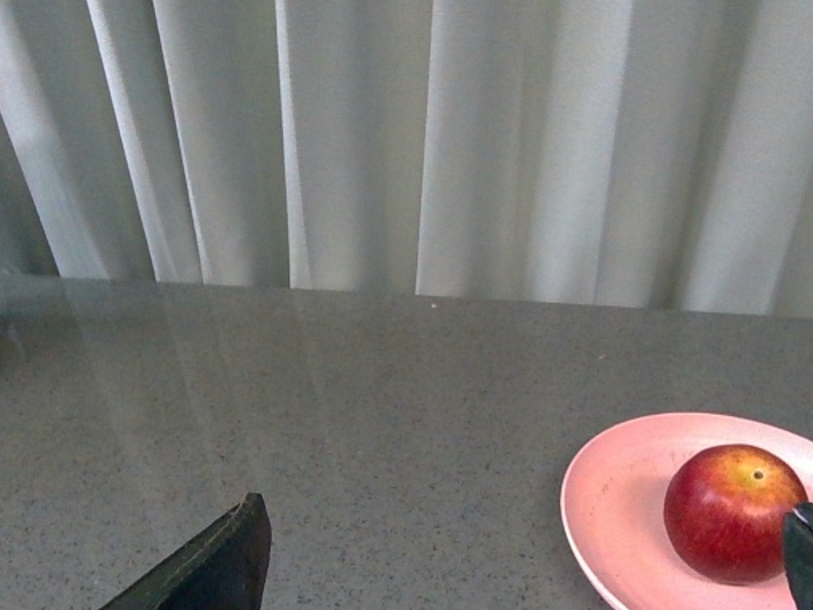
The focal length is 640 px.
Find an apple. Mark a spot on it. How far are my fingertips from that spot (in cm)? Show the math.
Where the fingertips would meet: pixel (517, 521), depth ~ 10.2 cm
Apple: pixel (730, 493), depth ~ 35.3 cm
Forward = object depth - fingertip depth = 35.3 - 10.2 = 25.1 cm
Right of the fingertips ~ 14.1 cm
Down from the fingertips ~ 3.8 cm
Straight-line distance = sqrt(forward**2 + right**2 + down**2) = sqrt(25.1**2 + 14.1**2 + 3.8**2) = 29.0 cm
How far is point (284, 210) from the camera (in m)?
0.741
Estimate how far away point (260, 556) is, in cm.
9.8
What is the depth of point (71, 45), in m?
0.661
